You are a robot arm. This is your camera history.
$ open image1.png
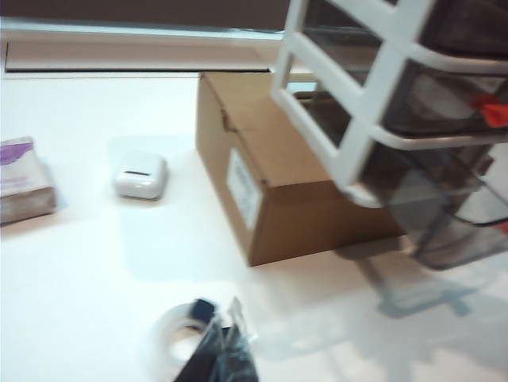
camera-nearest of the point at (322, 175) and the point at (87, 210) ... The point at (322, 175).
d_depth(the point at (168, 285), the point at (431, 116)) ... 6.8 cm.
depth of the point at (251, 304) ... 27.9 cm.
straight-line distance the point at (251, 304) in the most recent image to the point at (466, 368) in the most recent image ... 16.9 cm.
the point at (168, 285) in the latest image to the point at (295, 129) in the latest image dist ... 16.2 cm.
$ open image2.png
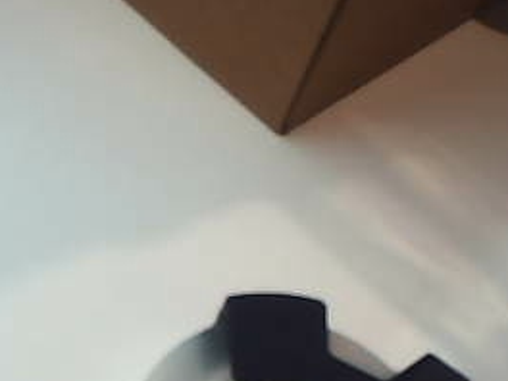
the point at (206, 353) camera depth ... 13.3 cm.
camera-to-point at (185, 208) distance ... 16.6 cm.
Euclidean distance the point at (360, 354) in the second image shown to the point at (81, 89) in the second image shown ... 8.2 cm.
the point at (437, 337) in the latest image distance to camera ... 16.4 cm.
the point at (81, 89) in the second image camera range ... 17.8 cm.
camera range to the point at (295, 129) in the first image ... 30.3 cm.
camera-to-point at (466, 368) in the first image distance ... 27.3 cm.
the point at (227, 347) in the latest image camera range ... 13.2 cm.
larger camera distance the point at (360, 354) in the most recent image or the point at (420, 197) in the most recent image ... The point at (420, 197) in the most recent image.
